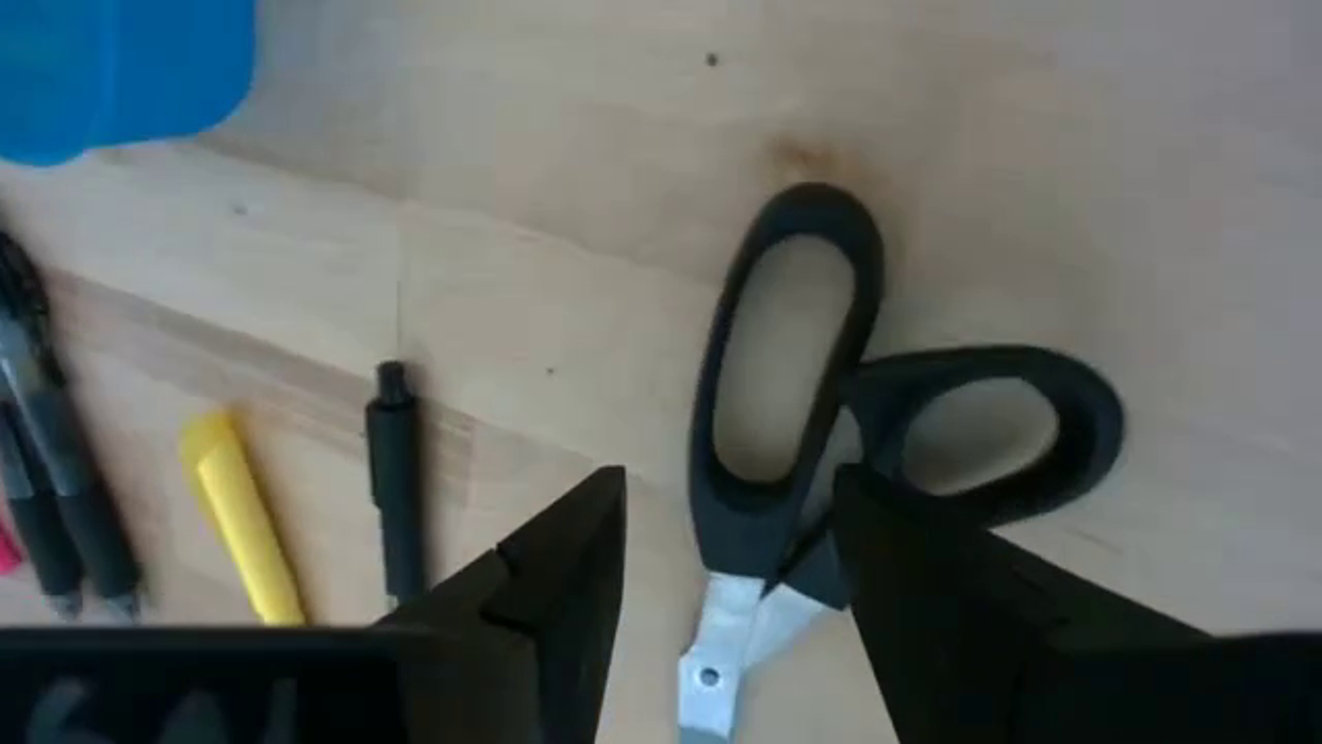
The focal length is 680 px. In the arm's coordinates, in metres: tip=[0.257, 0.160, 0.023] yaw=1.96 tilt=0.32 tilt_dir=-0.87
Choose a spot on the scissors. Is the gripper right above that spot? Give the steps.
Scissors: at (885, 410)
Where the gripper would land: (761, 408)
Offset right in the image ≈ 0.023 m
Offset up in the image ≈ 0.008 m
Image right, in the arm's axes = (cos(yaw), sin(yaw)) = (cos(1.96), sin(1.96)) = (-0.379, 0.925)
Image up, in the arm's axes = (-sin(yaw), cos(yaw)) = (-0.925, -0.379)
Move = offset right × image right + offset up × image up = 0.023 × (-0.379, 0.925) + 0.008 × (-0.925, -0.379) = (-0.016, 0.018) m
Target = tip + move = (0.257, 0.160) + (-0.016, 0.018) = (0.241, 0.178) m
Length of the move = √((-0.016)² + 0.018²) = 0.024 m
Lined up (within 0.02 m)? 0.024 ≥ 0.02, so no
